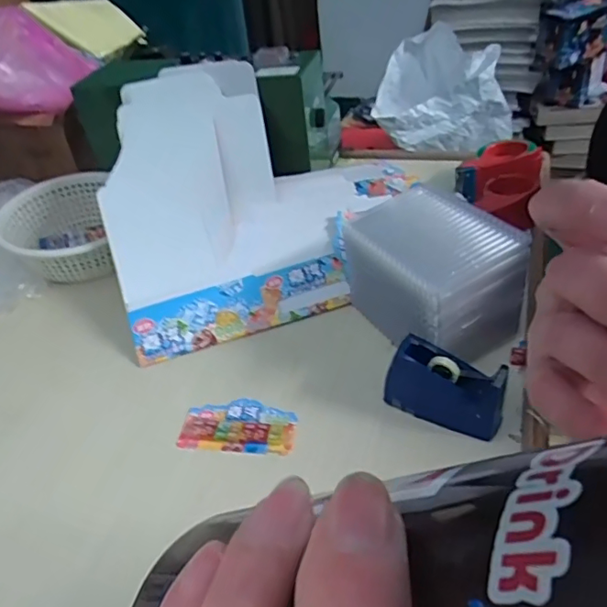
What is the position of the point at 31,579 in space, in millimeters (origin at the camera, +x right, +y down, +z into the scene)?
(-280, 285, 566)

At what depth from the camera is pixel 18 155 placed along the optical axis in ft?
3.912

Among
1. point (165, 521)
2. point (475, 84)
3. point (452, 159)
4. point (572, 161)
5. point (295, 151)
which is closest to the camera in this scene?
point (165, 521)

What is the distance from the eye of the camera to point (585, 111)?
186.9 centimetres

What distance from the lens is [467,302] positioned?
65.3 cm

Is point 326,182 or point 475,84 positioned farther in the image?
point 475,84

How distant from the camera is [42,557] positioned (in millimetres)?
582

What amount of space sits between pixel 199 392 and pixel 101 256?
0.336 meters

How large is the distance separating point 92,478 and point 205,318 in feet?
0.889

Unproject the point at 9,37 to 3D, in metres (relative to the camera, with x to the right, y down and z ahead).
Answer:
(-0.522, -0.473, 0.978)

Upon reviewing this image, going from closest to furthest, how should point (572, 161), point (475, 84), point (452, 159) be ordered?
point (452, 159) → point (475, 84) → point (572, 161)

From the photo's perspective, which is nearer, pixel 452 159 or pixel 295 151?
pixel 295 151

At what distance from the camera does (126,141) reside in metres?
0.893

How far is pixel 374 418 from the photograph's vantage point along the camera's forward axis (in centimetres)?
68.0

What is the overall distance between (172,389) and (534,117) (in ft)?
5.723

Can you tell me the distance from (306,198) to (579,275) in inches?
31.15

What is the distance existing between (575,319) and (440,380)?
1.551 ft

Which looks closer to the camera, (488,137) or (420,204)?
(420,204)

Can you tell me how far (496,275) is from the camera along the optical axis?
65.1 cm

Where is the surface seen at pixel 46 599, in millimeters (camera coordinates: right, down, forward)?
(-262, 301, 561)

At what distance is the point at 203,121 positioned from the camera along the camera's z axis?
90.7 centimetres

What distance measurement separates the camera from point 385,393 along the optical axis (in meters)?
0.686

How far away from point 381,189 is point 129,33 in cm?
73.7
